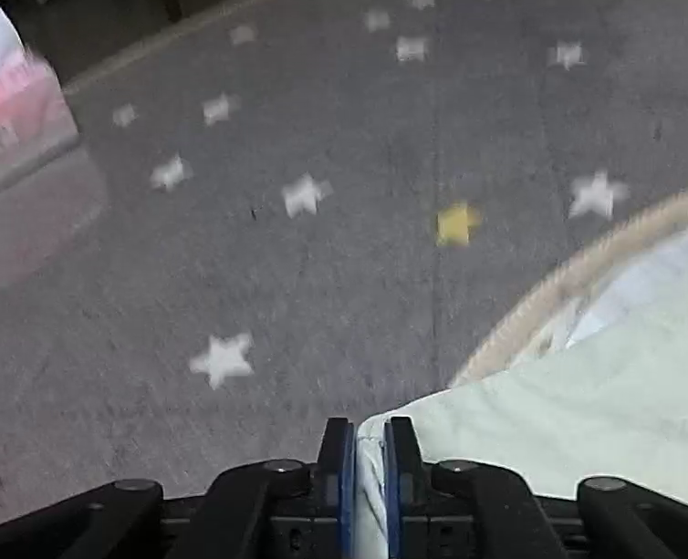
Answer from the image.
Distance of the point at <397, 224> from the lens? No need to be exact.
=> Around 28 centimeters
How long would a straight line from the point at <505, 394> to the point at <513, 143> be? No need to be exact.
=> Around 15 centimeters
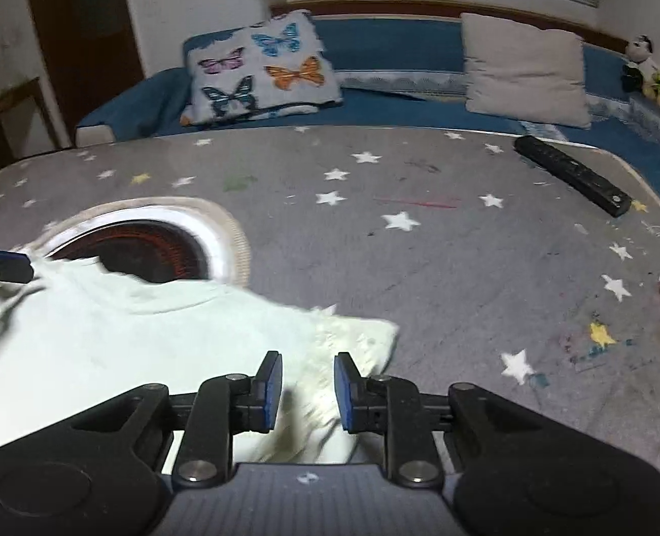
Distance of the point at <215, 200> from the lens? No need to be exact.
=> Around 36 centimeters
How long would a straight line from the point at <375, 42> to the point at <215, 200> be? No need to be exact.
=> Around 153 centimeters
